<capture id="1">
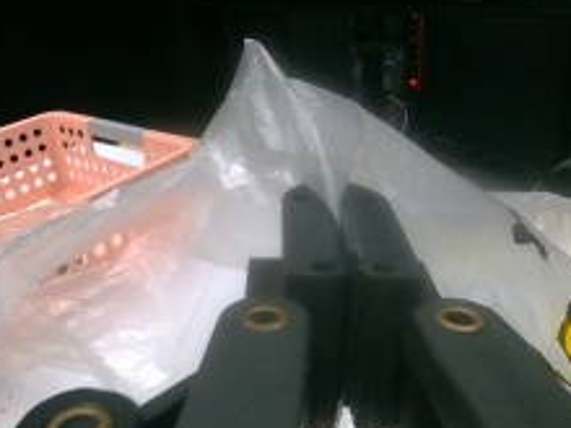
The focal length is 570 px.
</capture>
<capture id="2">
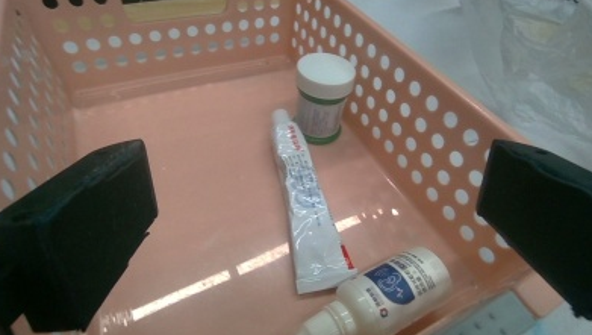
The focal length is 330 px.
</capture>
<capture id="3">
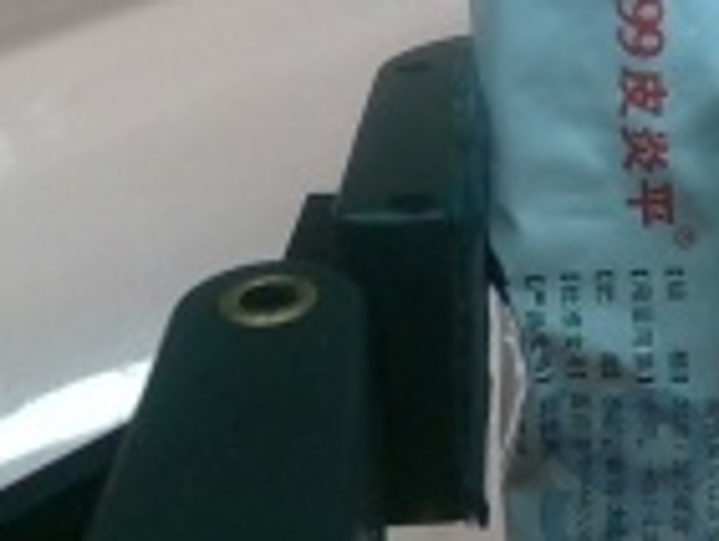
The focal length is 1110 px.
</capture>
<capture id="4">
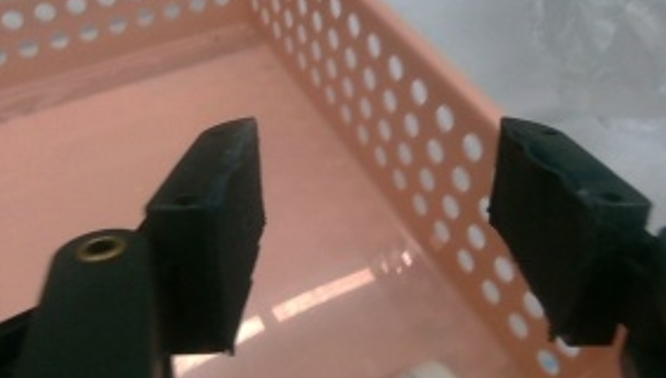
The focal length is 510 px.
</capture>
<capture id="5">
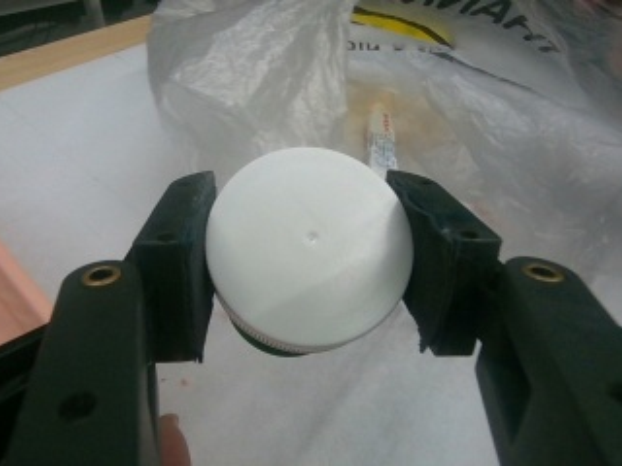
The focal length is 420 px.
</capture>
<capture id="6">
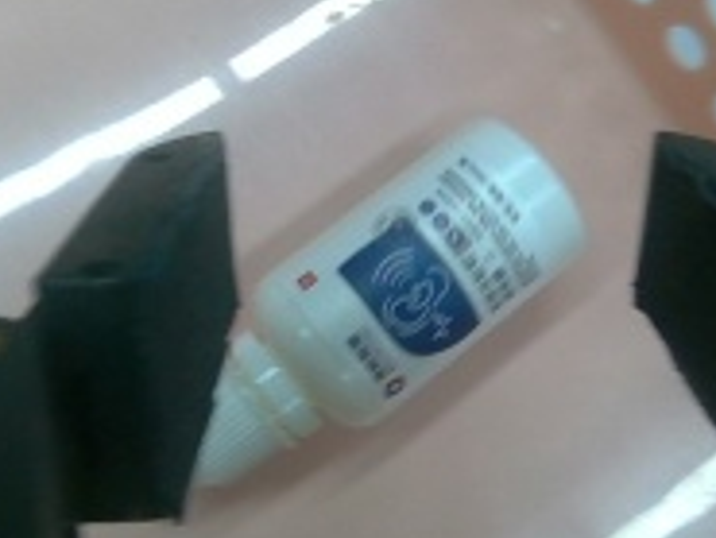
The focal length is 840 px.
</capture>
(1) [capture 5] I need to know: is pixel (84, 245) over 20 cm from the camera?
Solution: Yes
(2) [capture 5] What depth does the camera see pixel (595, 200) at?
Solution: About 33.9 cm
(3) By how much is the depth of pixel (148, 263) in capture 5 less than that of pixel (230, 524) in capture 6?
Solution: 7.8 cm
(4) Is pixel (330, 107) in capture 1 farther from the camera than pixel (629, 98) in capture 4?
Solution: No
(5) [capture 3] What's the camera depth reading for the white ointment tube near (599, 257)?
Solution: About 9.5 cm
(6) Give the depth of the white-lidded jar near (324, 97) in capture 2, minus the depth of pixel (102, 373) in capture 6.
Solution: 13.9 cm
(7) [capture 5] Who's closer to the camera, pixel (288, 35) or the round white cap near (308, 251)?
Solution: The round white cap near (308, 251)
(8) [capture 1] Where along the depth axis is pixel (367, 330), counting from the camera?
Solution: About 8.0 cm
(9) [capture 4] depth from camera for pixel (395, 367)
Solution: About 18.6 cm
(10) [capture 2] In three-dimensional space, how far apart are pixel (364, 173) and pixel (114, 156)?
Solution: About 18.5 cm
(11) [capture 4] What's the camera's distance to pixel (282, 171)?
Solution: About 24.2 cm
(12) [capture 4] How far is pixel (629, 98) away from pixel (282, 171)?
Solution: About 19.6 cm
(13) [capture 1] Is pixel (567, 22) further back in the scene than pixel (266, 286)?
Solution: Yes
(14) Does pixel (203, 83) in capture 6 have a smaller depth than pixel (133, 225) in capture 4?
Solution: Yes
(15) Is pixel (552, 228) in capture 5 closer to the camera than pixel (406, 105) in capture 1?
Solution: Yes
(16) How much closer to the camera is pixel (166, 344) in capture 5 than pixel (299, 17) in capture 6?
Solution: 8.5 cm
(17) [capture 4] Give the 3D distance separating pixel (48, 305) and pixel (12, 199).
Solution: About 19.8 cm
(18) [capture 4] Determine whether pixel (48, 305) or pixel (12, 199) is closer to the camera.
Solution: Pixel (48, 305)
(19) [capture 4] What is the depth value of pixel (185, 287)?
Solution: About 8.1 cm
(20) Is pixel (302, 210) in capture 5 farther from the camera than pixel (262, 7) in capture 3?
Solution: No
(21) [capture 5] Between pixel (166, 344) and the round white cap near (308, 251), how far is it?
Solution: About 3.6 cm
